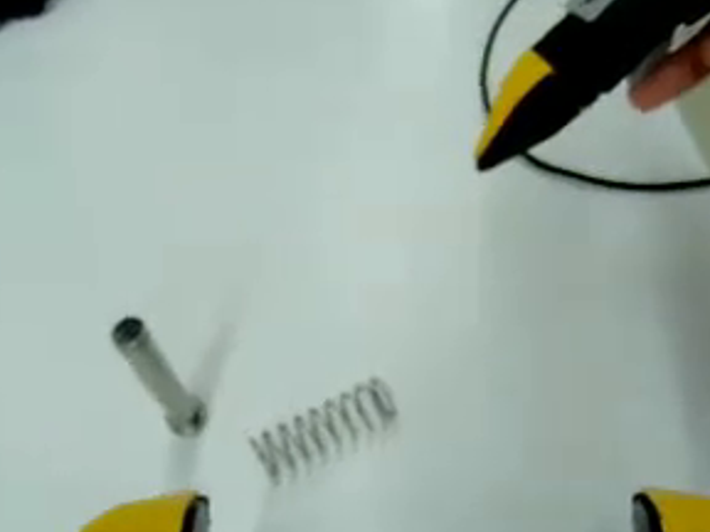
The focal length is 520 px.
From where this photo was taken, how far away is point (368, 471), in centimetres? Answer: I'd estimate 17.0 cm.
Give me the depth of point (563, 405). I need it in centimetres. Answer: The camera is 18.0 cm from point (563, 405).
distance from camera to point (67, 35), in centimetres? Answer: Maybe 48.1 cm.
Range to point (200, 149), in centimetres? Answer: The depth is 30.3 cm.
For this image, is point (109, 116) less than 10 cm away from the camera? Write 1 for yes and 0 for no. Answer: 0
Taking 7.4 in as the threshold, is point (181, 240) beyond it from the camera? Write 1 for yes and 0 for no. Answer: 1
